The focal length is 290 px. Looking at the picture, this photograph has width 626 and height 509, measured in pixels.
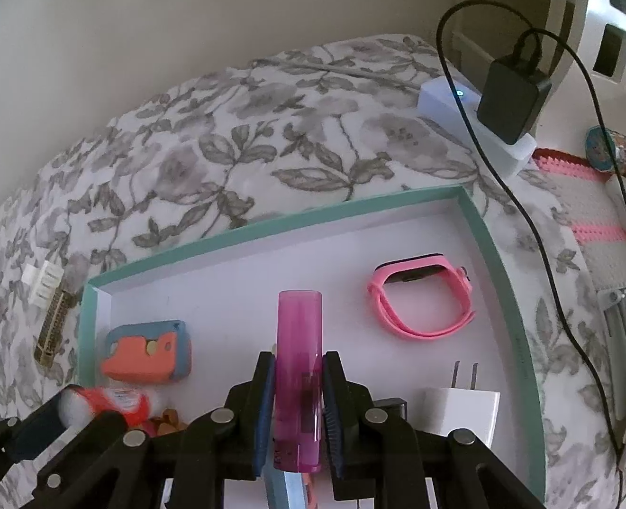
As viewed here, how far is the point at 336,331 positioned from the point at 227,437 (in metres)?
0.112

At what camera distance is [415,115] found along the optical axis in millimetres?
248

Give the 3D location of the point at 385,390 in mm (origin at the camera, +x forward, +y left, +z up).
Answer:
(153, -43, -78)

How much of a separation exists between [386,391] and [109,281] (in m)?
0.218

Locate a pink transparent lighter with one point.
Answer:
(298,367)

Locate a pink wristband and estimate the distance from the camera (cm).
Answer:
(422, 300), 17.3 cm

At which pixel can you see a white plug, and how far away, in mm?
(460, 407), 119 mm

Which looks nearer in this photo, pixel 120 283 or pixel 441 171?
pixel 120 283

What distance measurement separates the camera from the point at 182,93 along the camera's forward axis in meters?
0.332

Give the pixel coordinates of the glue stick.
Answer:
(110, 402)

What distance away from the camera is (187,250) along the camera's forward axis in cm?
18.5

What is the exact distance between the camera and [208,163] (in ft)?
0.831

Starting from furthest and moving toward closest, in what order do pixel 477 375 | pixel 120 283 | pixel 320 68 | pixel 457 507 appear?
pixel 320 68, pixel 120 283, pixel 477 375, pixel 457 507

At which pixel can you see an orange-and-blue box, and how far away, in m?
(145, 350), 0.160 m

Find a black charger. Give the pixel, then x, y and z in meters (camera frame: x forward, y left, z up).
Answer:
[503, 106], at (0.169, -0.148, 0.118)

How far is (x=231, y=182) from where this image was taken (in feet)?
0.785

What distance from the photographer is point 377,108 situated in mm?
258

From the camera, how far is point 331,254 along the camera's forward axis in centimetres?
19.5

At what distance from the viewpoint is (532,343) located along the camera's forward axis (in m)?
0.151

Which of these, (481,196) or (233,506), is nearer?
(233,506)

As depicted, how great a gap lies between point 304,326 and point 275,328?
65mm

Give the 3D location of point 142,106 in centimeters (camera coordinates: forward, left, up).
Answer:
(34.2, 24.8, 23.0)

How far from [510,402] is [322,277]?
15.1cm
